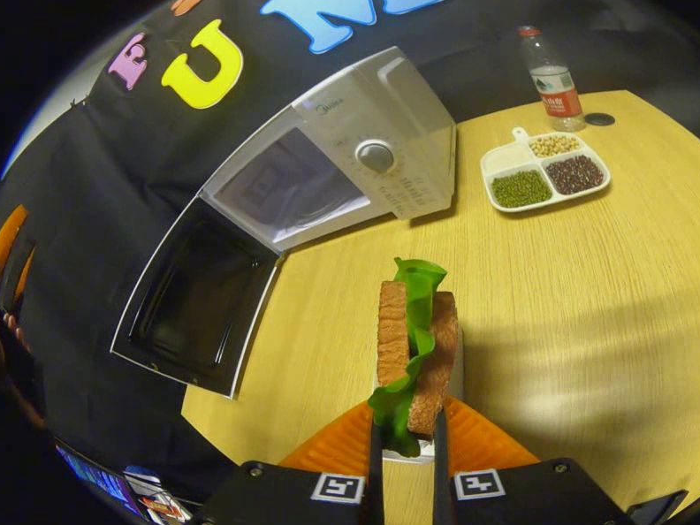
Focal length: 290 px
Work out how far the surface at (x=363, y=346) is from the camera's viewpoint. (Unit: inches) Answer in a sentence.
That's 12.7 inches.
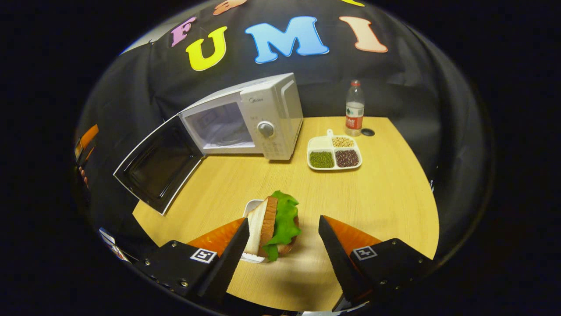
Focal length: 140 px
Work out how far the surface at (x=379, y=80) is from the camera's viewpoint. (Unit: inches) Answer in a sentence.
That's 15.4 inches.
